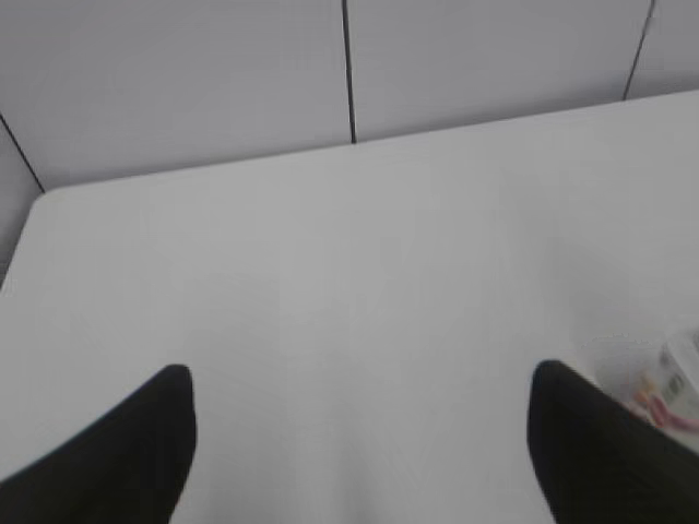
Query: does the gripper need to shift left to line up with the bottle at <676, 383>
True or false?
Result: false
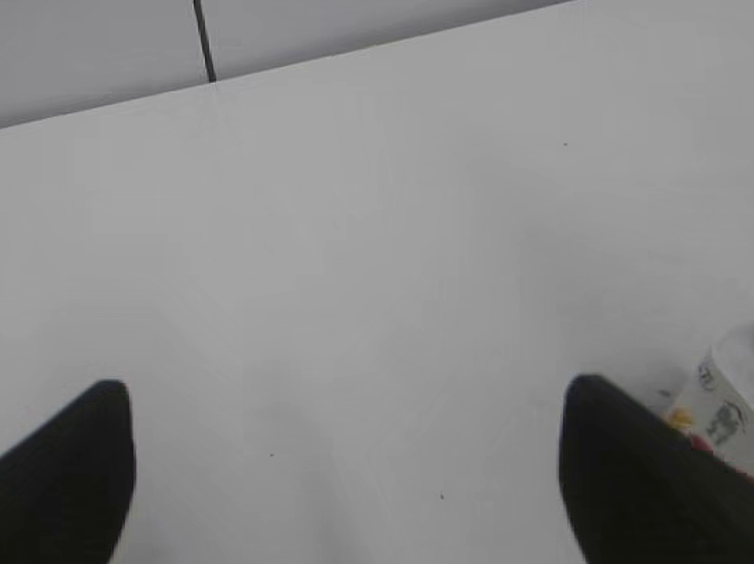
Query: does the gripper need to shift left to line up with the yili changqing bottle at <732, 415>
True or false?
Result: false
